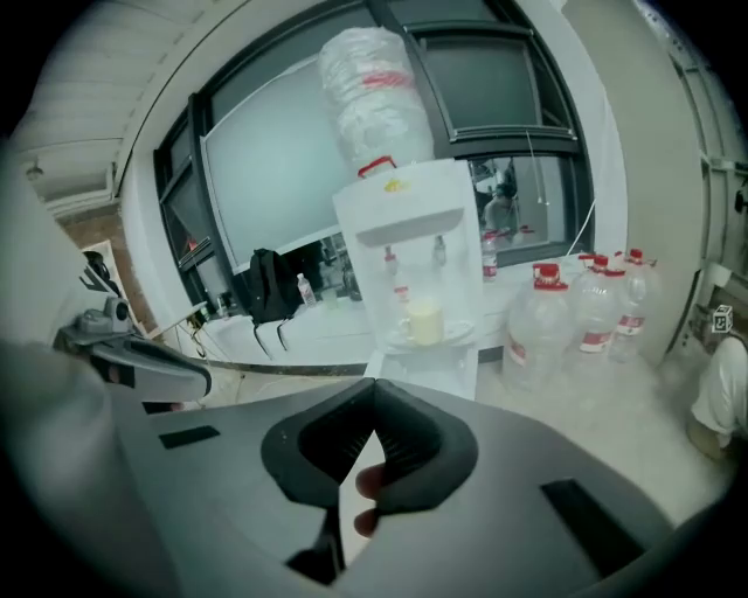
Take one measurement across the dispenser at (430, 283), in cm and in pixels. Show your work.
Physical size ≈ 29.9 cm
Edge pixels: (362, 300), (481, 271)
Apparent size = √((481 − 362)² + (300 − 271)²) = 122 px
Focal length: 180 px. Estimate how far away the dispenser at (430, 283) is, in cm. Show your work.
Depth = focal length × physical size ÷ apparent size = 180 × 29.9 ÷ 122 = 44.1 cm
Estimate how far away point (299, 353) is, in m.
0.99
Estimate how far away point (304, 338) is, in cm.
93.4
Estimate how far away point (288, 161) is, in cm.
89.5
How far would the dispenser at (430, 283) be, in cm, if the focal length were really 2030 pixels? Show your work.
Depth = focal length × physical size ÷ apparent size = 2030 × 29.9 ÷ 122 = 497.5 cm
